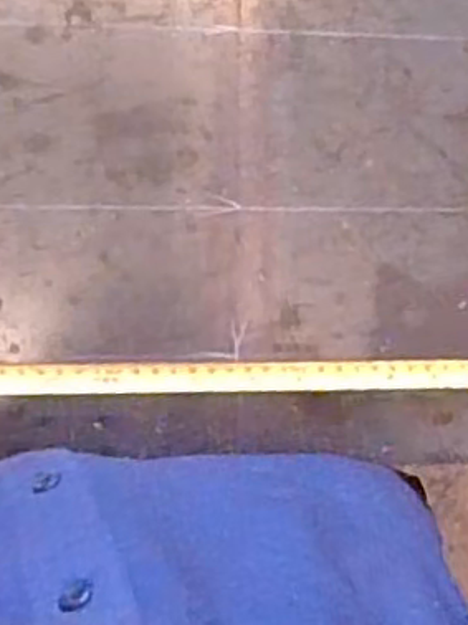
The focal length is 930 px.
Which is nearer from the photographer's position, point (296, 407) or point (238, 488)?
point (238, 488)

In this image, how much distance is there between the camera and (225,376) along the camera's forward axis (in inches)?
19.82

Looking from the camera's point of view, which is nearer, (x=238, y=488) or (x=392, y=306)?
(x=238, y=488)

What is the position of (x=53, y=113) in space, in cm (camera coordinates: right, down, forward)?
(-9.3, -10.3, 47.3)

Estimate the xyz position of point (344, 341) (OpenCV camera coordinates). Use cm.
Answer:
(6.1, 1.5, 51.1)

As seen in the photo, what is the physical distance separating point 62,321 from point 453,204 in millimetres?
221

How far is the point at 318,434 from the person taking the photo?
517 mm

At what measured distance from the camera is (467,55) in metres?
0.493

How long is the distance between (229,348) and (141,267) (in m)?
0.064

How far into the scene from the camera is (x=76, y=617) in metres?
0.316

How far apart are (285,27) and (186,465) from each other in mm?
230

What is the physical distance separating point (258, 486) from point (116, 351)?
11.3 centimetres

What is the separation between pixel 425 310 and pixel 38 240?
213mm

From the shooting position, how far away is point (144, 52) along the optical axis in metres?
0.472

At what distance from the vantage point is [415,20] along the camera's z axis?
1.608 ft

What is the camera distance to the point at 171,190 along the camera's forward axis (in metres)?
0.487

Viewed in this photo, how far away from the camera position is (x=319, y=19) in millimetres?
481

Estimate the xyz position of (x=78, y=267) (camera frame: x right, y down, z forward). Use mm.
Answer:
(-82, -24, 489)

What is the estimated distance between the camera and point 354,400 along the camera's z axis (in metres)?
0.514

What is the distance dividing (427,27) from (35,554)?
0.330 meters
